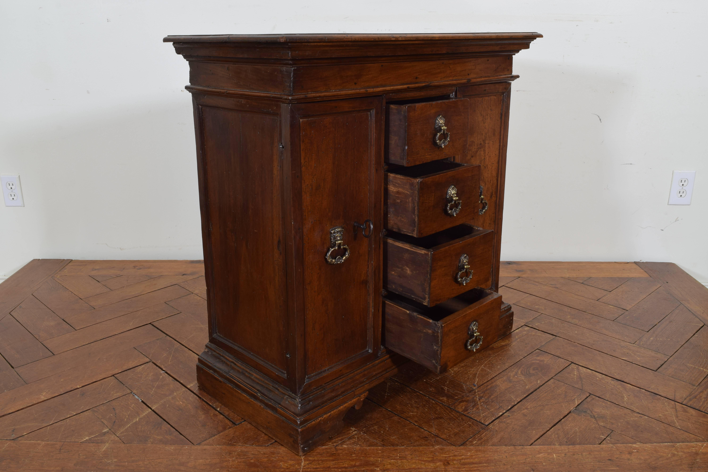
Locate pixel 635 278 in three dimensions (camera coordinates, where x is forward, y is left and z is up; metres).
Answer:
(2.24, -1.06, -0.16)

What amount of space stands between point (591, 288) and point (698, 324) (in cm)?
37

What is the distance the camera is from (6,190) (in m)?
2.34

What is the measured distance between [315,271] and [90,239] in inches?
60.3

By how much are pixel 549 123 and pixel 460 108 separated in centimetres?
105

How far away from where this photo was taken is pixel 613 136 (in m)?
2.28

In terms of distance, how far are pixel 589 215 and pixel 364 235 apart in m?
1.44

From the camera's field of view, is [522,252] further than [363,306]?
Yes

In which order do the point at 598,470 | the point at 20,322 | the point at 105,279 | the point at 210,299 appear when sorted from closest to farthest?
the point at 598,470 → the point at 210,299 → the point at 20,322 → the point at 105,279

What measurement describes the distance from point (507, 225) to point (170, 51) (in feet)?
4.78

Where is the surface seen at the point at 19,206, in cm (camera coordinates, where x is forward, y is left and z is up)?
(236, 132, 12)

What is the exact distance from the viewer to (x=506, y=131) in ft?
5.43

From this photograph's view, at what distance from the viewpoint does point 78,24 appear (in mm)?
2158

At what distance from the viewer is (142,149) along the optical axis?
7.52 feet

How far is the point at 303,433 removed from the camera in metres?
1.26

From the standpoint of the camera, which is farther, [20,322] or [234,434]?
[20,322]

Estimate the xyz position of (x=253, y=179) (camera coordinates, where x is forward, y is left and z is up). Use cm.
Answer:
(122, 21, 12)

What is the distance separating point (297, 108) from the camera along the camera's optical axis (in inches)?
43.1

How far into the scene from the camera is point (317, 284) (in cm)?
125

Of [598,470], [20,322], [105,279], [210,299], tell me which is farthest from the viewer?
[105,279]

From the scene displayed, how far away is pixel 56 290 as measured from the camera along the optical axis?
6.88 feet

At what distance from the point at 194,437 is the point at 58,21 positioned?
1643 mm

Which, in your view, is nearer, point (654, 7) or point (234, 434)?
point (234, 434)
